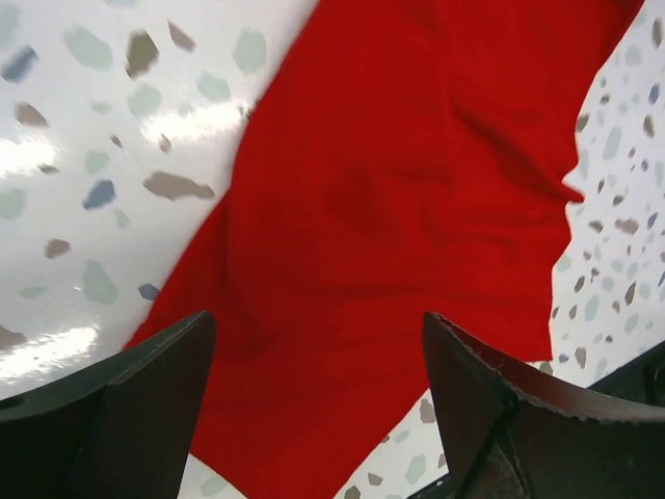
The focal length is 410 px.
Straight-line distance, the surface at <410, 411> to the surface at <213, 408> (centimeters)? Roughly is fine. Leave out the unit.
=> 13
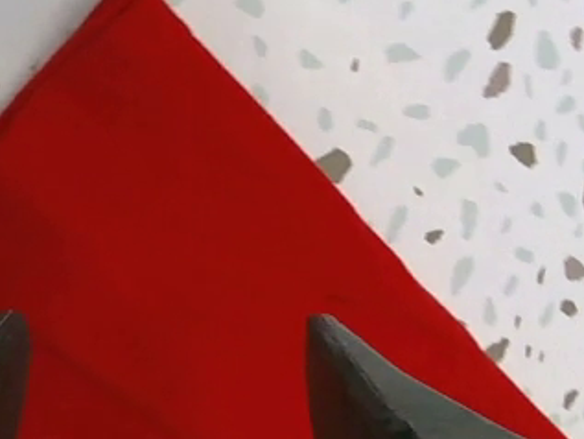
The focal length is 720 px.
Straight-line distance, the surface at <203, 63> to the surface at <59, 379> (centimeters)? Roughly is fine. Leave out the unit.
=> 12
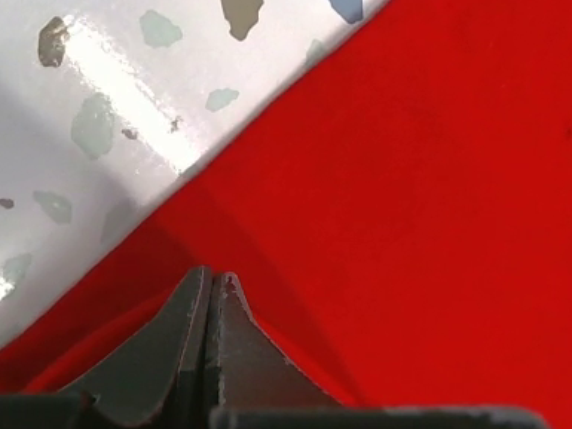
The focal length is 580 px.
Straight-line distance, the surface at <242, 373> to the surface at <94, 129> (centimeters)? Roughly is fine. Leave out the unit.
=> 11
